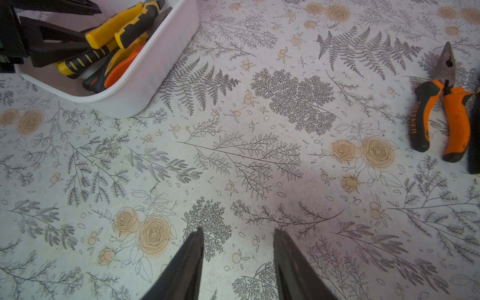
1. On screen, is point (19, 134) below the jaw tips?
no
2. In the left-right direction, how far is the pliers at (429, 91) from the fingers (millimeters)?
245 millimeters to the right
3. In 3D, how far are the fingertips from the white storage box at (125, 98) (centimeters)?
20.2 centimeters
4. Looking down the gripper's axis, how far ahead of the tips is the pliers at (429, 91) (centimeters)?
16.3 centimeters
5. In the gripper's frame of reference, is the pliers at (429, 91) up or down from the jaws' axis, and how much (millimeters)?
51 millimeters up
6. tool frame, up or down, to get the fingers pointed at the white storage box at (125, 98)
up
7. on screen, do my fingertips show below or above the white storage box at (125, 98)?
below
